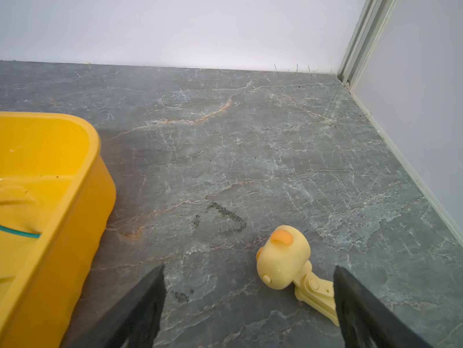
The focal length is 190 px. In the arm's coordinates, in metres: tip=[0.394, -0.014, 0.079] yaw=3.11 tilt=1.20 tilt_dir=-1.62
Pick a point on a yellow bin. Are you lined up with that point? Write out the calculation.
Yellow bin: pixel (41, 185)
Going straight down, the gripper lands at: (241, 305)
Offset right in the image ≈ -0.194 m
Offset up in the image ≈ 0.089 m
Image right, in the arm's axes = (cos(yaw), sin(yaw)) = (cos(3.11), sin(3.11)) = (-1.000, 0.032)
Image up, in the arm's axes = (-sin(yaw), cos(yaw)) = (-0.032, -1.000)
Move = offset right · image right + offset up · image up = -0.194 · (-1.000, 0.032) + 0.089 · (-0.032, -1.000) = (0.191, -0.095) m
New position = tip + move = (0.394, -0.014) + (0.191, -0.095) = (0.585, -0.109) m
Length of the move = √(0.191² + (-0.095)²) = 0.213 m
Lined up (within 0.02 m)? 0.213 ≥ 0.02, so no
